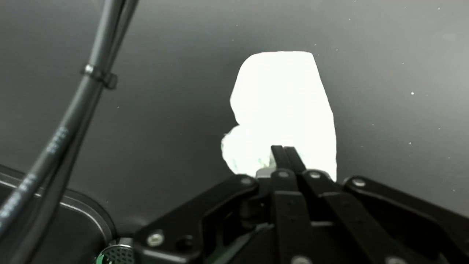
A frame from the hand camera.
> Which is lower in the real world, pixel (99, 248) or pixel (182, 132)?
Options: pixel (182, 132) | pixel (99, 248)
pixel (182, 132)
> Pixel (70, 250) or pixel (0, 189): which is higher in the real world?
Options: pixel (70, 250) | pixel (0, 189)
pixel (70, 250)
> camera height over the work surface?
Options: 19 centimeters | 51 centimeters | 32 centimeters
32 centimeters
